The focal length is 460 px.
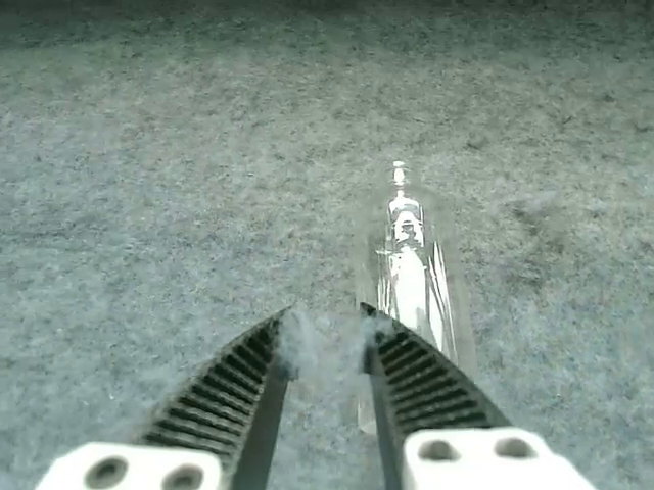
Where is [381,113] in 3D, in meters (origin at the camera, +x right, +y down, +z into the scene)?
(0.031, -0.073, 0.263)

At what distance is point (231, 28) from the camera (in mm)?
308

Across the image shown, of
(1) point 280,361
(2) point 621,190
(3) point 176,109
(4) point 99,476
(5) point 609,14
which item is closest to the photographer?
(4) point 99,476

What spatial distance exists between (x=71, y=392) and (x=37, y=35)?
0.25 metres

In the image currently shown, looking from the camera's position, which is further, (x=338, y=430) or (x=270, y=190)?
(x=270, y=190)

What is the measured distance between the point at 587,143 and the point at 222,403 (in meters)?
0.24

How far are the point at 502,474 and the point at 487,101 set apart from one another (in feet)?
0.78

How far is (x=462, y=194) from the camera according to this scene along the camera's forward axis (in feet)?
0.76

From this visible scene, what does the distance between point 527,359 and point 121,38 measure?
1.002 feet

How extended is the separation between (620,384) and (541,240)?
0.07 m

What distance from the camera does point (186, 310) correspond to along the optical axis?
19.9 centimetres

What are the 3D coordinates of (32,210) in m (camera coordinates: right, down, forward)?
(-0.145, -0.016, 0.229)

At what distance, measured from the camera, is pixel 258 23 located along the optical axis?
1.016 ft

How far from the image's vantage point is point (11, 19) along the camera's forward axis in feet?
1.05

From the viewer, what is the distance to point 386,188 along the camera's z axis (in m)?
0.23

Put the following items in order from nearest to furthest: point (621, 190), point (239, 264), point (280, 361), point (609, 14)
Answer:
point (280, 361), point (239, 264), point (621, 190), point (609, 14)

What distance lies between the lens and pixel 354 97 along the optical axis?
0.27m

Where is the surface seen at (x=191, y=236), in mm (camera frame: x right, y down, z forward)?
(-64, -3, 219)

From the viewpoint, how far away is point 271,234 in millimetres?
219

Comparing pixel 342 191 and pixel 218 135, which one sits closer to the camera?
pixel 342 191

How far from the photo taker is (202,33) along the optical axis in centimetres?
30.6

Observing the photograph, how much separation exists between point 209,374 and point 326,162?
0.16 metres

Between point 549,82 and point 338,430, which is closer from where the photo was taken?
point 338,430
